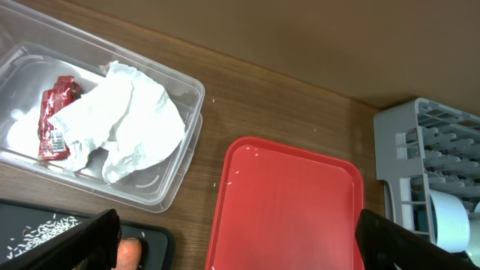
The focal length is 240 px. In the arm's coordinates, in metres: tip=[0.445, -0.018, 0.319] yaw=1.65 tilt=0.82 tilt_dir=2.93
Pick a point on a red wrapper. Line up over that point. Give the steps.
Red wrapper: at (62, 94)
Going straight down, the gripper lands at: (179, 216)
Error right in the image ≈ -0.189 m
Error up in the image ≈ 0.172 m
Image right, in the arm's axes = (cos(yaw), sin(yaw)) = (cos(1.65), sin(1.65)) = (-0.079, 0.997)
Image up, in the arm's axes = (-sin(yaw), cos(yaw)) = (-0.997, -0.079)
Move = error right × image right + error up × image up = -0.189 × (-0.079, 0.997) + 0.172 × (-0.997, -0.079) = (-0.157, -0.202) m
Goal = tip + move = (0.445, -0.018) + (-0.157, -0.202) = (0.288, -0.220) m
Distance to move = √((-0.157)² + (-0.202)²) = 0.256 m
Already lined up (within 0.02 m)? 0.256 ≥ 0.02, so no
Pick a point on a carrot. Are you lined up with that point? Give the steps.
Carrot: at (129, 253)
Going straight down, the gripper lands at: (179, 216)
Error right in the image ≈ -0.066 m
Error up in the image ≈ -0.049 m
Image right, in the arm's axes = (cos(yaw), sin(yaw)) = (cos(1.65), sin(1.65)) = (-0.079, 0.997)
Image up, in the arm's axes = (-sin(yaw), cos(yaw)) = (-0.997, -0.079)
Move = error right × image right + error up × image up = -0.066 × (-0.079, 0.997) + (-0.049) × (-0.997, -0.079) = (0.054, -0.062) m
Goal = tip + move = (0.445, -0.018) + (0.054, -0.062) = (0.499, -0.080) m
Distance to move = √(0.054² + (-0.062)²) = 0.082 m
Lined up (within 0.02 m)? 0.082 ≥ 0.02, so no
